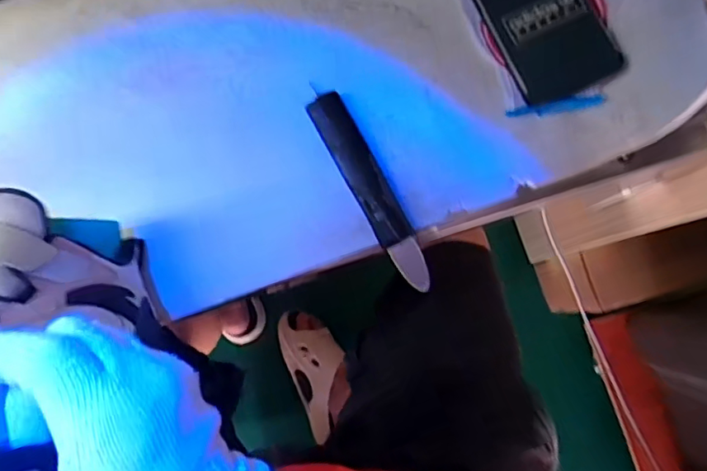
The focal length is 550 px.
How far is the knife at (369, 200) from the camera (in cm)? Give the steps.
Edges: (319, 95), (427, 292)
Real span across the line of sight ~ 17.2 cm
Span in pixels = sqrt((427 - 319)**2 + (292 - 95)**2) = 225 px
Distance = focal length * real span / span in pixels = 550 * 17.2 / 225 = 42.0 cm
